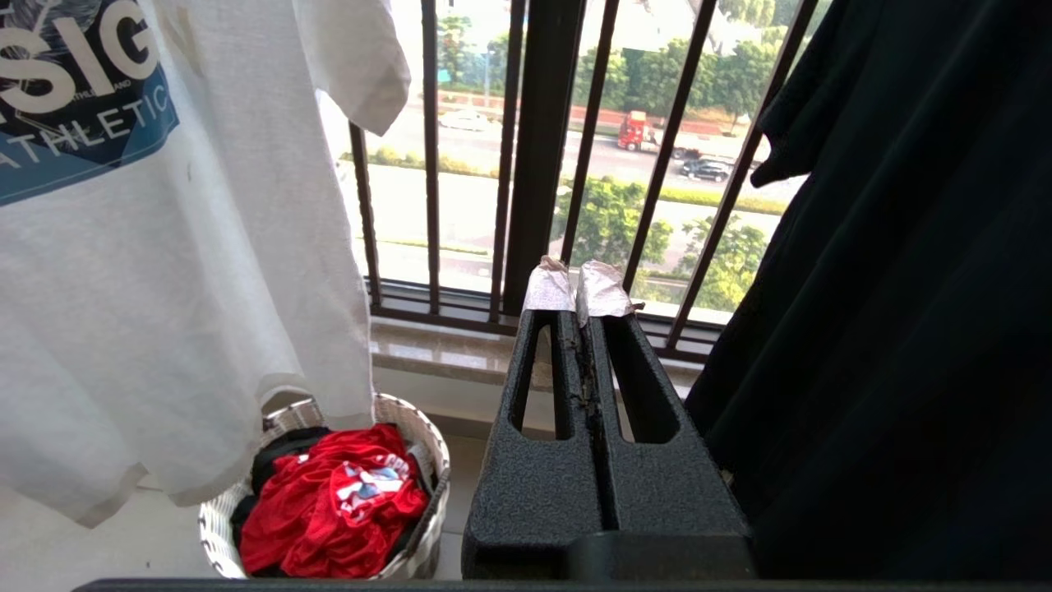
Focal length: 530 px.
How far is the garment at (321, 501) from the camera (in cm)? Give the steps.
Actual span ≈ 25.9 cm
Edge pixels: (259, 501), (427, 501)
Span in the image = 427 − 259 = 168 px
Distance from the camera = focal length × actual span ÷ span in the image = 530 × 25.9 ÷ 168 = 81.7 cm
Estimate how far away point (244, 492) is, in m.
0.810
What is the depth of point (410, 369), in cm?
117.3
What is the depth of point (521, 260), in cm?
107.4
